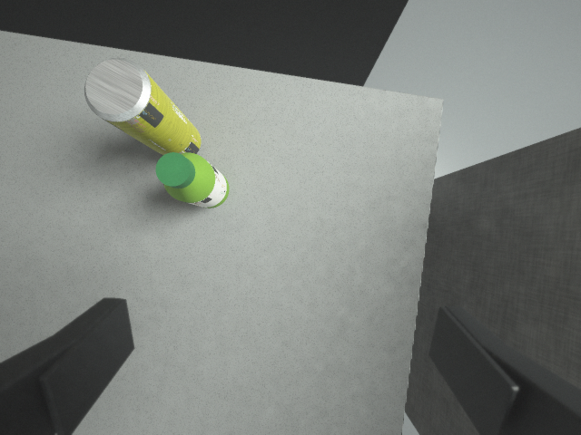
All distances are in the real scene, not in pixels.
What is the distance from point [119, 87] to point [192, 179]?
roughly 8.9 centimetres
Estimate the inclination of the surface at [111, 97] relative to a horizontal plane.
roughly 0°
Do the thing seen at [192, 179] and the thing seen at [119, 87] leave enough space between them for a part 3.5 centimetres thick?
no
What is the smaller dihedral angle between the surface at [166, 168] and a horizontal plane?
roughly 0°
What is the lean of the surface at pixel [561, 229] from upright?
roughly 0°
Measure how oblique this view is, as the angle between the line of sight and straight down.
roughly 3°
